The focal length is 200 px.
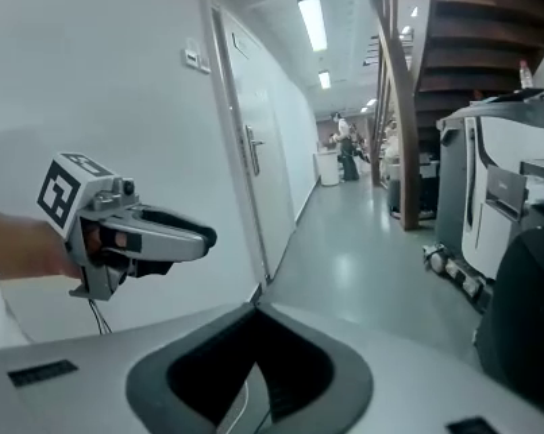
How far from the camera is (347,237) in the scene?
2.029m

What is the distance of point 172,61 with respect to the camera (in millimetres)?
696

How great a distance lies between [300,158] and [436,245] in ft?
7.375

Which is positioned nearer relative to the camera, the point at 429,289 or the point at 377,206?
the point at 429,289

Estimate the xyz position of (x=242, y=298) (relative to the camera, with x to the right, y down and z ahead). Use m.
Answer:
(-0.180, 0.508, 1.209)

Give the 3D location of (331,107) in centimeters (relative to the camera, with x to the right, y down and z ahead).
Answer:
(128.5, -232.3, 391.9)

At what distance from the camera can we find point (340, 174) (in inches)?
171.55

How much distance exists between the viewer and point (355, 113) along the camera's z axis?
3.834 metres

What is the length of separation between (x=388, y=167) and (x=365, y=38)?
2200 millimetres

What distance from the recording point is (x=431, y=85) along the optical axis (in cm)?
134.2

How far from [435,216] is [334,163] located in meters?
2.520

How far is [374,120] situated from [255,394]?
3819 millimetres

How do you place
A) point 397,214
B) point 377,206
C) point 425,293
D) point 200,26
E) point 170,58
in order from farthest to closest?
point 377,206 > point 397,214 > point 425,293 > point 200,26 > point 170,58

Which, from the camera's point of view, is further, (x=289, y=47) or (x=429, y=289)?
(x=289, y=47)

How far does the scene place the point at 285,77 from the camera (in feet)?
8.724

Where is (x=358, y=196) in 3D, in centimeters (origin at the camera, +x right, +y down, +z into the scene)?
(145.8, -34.4, 329.5)

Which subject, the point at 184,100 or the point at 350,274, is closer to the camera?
the point at 184,100

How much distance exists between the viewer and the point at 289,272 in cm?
164.5

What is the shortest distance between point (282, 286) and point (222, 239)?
2.277 ft

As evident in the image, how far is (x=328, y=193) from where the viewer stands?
3807 millimetres

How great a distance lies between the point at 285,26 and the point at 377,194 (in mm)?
2890

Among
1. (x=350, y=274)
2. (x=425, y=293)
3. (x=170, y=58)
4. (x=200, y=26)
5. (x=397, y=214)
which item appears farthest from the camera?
(x=397, y=214)

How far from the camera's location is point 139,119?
585mm
